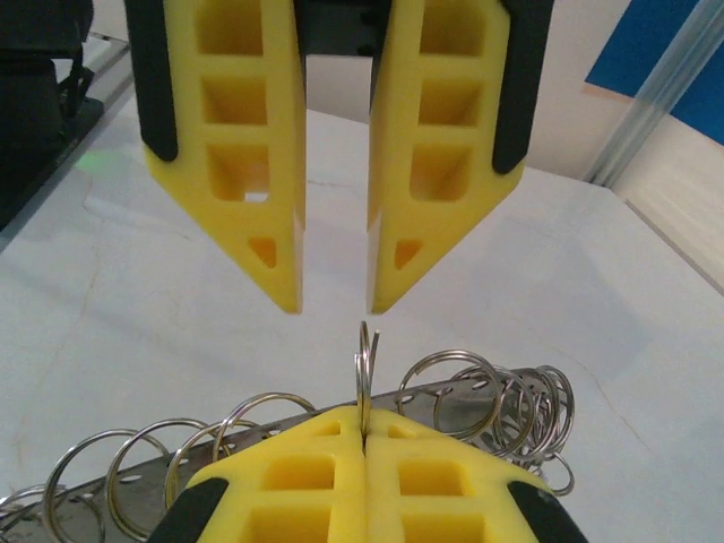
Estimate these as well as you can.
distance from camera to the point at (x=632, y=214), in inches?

It's roughly 25.9in from the lens.

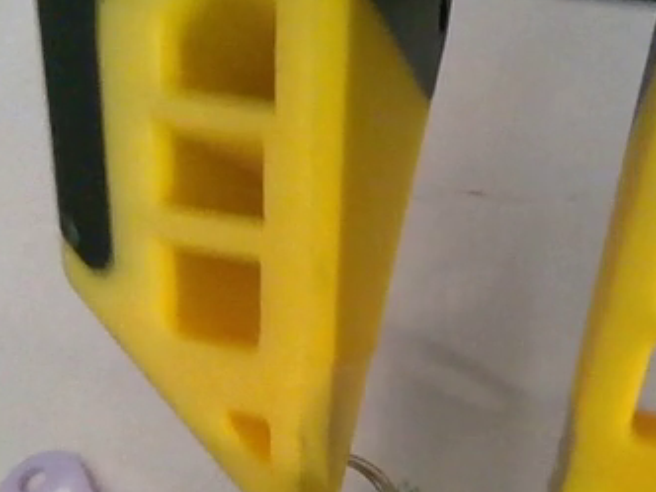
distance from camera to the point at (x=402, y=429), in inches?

It's roughly 6.4in from the lens.

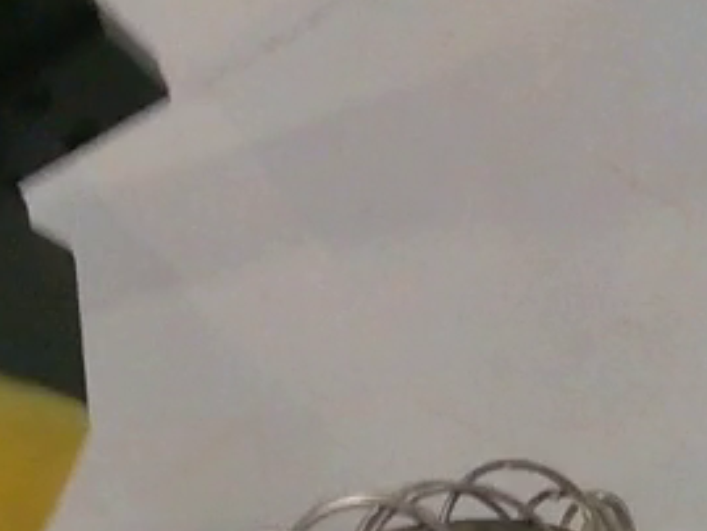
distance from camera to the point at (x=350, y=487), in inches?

It's roughly 11.1in from the lens.

